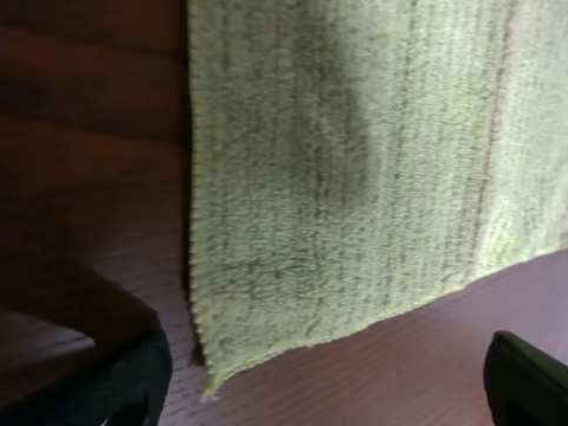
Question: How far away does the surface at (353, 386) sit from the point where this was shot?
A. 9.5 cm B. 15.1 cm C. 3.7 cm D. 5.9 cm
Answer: B

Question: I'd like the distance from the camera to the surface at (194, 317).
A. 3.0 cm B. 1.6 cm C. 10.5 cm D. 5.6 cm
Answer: C

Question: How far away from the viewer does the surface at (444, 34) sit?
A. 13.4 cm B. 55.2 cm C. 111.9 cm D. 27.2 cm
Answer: A

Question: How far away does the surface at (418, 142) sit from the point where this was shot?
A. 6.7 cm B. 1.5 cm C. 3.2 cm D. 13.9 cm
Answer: D

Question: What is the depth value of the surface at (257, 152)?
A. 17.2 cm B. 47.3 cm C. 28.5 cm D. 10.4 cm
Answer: D

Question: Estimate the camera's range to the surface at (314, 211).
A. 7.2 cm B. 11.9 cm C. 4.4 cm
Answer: B

